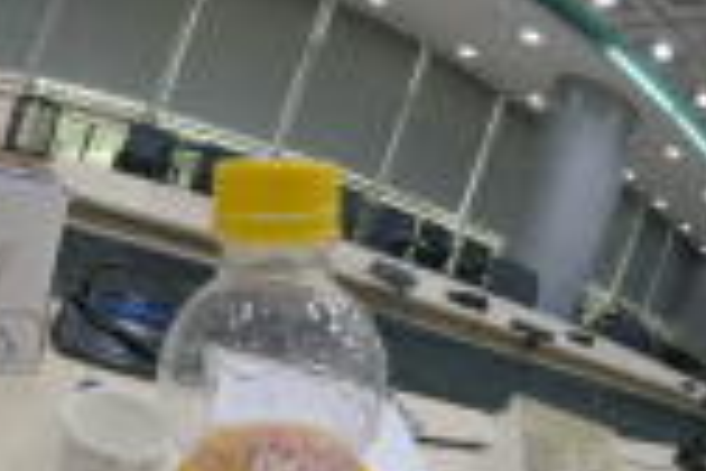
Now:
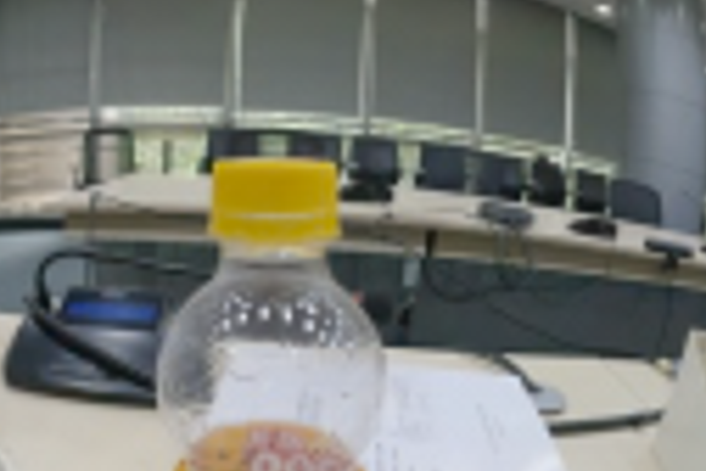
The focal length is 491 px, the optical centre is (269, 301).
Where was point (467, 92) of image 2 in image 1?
[380, 144]
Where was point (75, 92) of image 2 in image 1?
[18, 55]
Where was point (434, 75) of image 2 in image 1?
[353, 122]
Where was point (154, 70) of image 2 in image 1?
[97, 53]
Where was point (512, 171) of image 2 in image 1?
[404, 227]
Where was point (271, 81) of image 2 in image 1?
[201, 90]
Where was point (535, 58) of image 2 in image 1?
[453, 128]
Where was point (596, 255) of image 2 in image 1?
[465, 323]
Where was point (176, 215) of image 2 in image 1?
[114, 214]
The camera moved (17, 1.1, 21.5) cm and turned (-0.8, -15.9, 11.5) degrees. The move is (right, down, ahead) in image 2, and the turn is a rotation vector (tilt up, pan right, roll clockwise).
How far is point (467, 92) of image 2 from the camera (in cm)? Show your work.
In image 1: (380, 144)
Lens distortion: too large to triangulate
Depth by eye ≈ 479.9 cm
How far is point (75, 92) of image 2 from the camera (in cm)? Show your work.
In image 1: (18, 55)
Lens distortion: too large to triangulate
Depth by eye ≈ 437.6 cm
